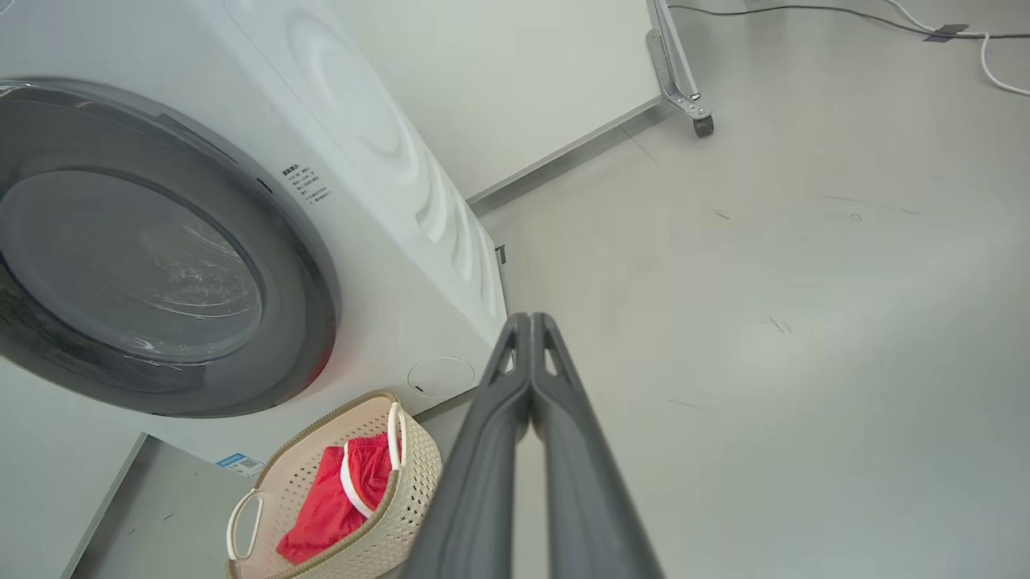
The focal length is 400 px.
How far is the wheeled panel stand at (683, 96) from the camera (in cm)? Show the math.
Physical size ≈ 25.7 cm
Endpoints: (655, 28), (700, 136)
Size in the image = √((700 - 655)² + (136 - 28)²) = 117 px
Depth = focal length × physical size / size in the image = 400 × 25.7 / 117 = 87.9 cm
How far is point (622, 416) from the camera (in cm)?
53.5
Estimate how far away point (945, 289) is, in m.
0.43
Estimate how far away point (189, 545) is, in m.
0.81
